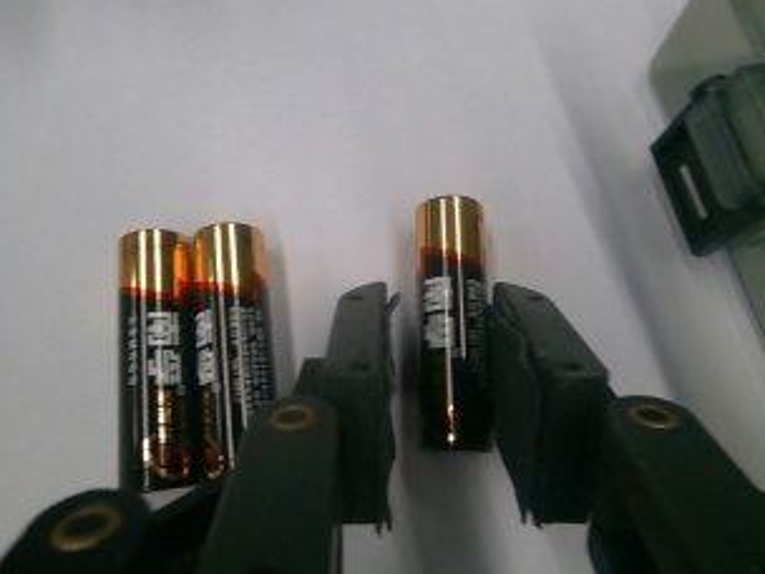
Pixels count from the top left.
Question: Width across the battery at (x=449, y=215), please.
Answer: About 1.0 cm

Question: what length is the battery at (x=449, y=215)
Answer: About 4.2 cm

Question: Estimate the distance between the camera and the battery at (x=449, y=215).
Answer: About 9.3 cm

